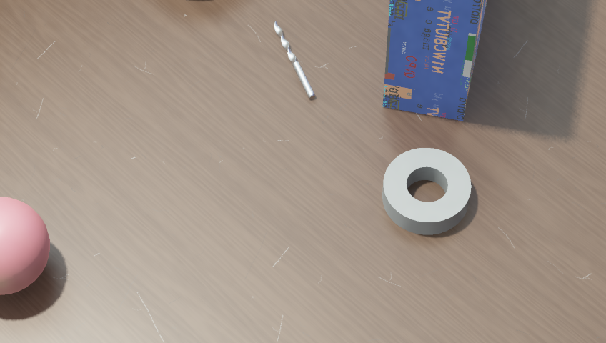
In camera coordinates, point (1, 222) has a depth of 107 cm.
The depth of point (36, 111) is 121 cm.
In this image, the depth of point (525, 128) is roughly 120 cm.
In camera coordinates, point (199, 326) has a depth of 111 cm.
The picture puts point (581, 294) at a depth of 112 cm.
